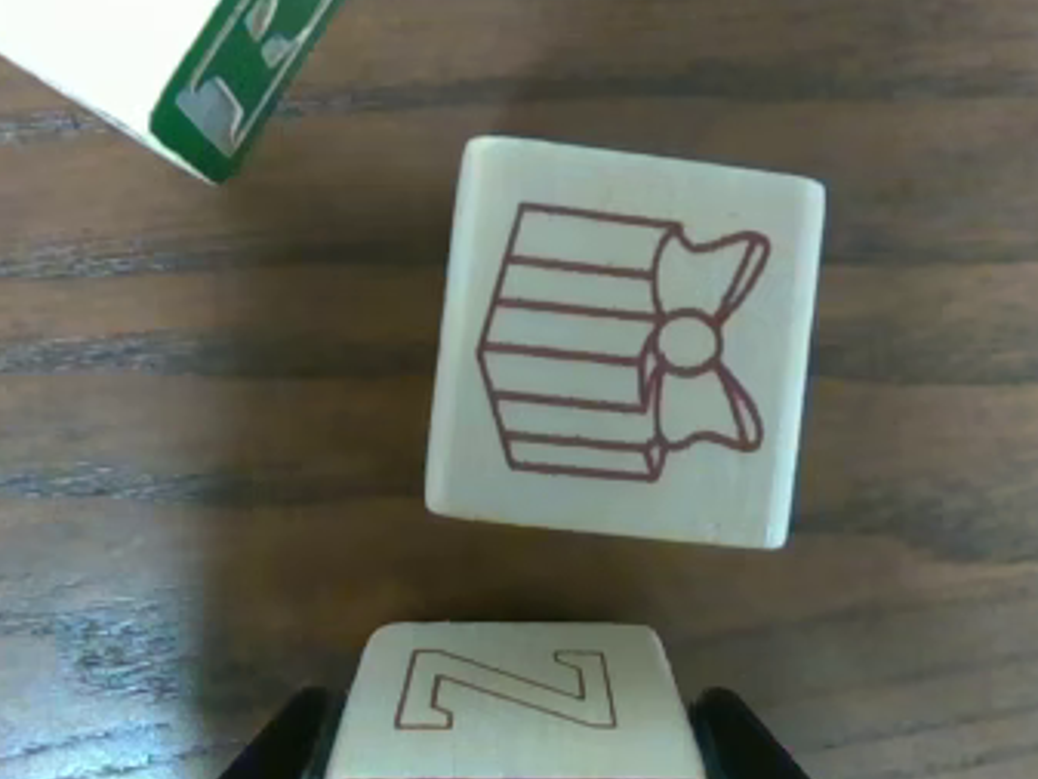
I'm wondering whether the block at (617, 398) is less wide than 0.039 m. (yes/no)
yes
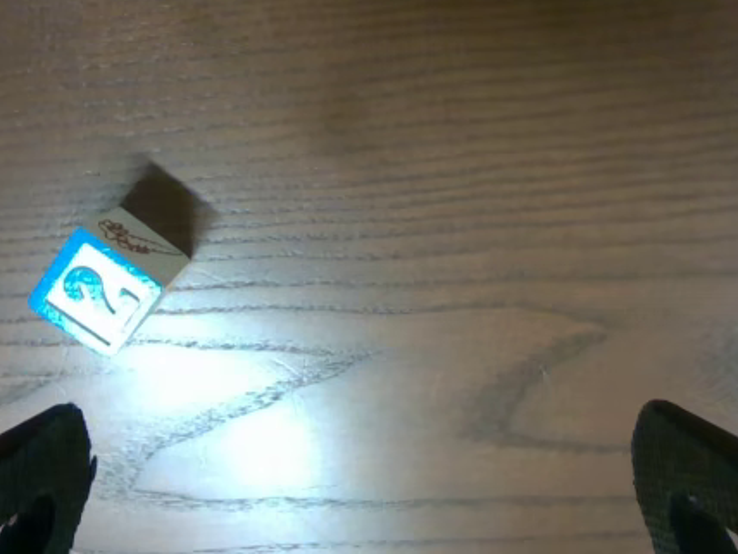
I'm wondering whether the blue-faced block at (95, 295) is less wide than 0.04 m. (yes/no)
yes
